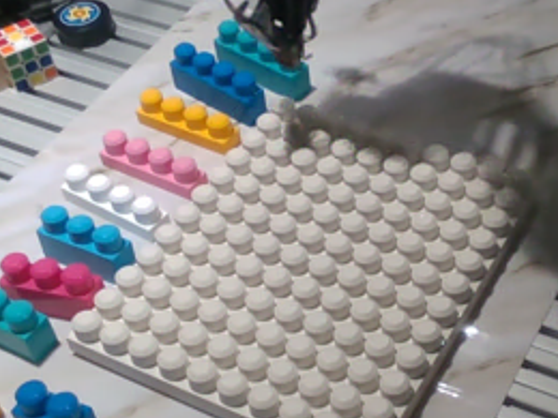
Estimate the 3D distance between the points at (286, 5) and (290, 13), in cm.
1.4
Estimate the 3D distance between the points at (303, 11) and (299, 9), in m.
0.008
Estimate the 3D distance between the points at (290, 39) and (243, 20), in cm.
7.5
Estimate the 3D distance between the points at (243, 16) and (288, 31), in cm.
6.5
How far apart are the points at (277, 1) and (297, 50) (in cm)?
9.1
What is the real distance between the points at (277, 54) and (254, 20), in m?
0.09
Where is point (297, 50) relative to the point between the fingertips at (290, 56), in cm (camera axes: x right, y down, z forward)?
0.7, -0.6, -0.3
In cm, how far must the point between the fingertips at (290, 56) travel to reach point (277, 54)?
2.3
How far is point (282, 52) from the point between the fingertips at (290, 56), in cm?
2.7
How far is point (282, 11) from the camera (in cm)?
99.4
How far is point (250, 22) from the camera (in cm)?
95.4
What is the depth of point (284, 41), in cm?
101.8
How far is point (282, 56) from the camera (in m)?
1.03
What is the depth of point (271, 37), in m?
0.98
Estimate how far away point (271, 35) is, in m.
0.98
